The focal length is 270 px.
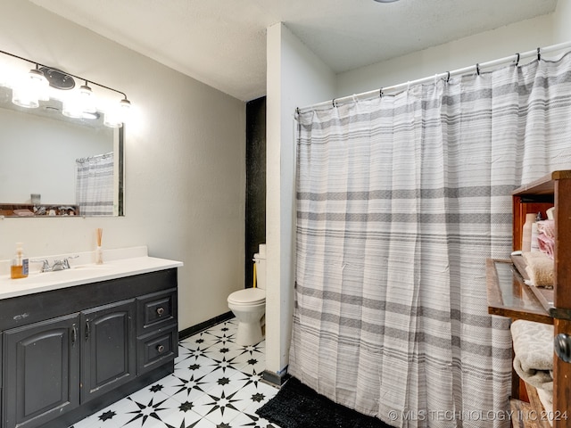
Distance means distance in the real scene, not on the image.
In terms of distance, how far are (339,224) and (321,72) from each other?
1397 millimetres

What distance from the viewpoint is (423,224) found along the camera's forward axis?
153 centimetres

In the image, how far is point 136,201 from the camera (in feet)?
7.31

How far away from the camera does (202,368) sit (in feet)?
6.93

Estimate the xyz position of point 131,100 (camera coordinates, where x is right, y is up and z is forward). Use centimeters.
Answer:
(-124, 92, 219)

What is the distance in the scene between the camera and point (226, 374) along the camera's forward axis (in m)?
2.04

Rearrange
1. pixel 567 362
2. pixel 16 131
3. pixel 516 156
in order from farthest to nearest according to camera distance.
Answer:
1. pixel 16 131
2. pixel 516 156
3. pixel 567 362

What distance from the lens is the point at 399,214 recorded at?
158 centimetres

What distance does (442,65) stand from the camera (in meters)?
2.08

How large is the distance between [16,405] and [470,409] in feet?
7.28

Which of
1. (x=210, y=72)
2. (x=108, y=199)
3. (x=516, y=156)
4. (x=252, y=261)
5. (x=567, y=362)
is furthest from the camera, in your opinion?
(x=252, y=261)

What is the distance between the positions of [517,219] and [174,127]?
8.43 feet

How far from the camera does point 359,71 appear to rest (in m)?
2.46

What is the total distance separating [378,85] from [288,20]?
963 millimetres

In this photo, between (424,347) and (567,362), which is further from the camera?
(424,347)

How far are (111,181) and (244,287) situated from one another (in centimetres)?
181

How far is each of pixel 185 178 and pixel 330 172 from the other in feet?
4.87

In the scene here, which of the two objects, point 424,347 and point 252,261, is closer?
point 424,347

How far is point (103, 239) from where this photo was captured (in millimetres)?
2025

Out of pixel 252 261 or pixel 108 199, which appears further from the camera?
pixel 252 261

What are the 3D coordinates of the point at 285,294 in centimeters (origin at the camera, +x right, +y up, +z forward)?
(0, -58, 195)

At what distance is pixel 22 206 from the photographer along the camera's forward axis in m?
1.67

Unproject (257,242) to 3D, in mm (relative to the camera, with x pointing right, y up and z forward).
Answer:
(-325, -336, 3137)
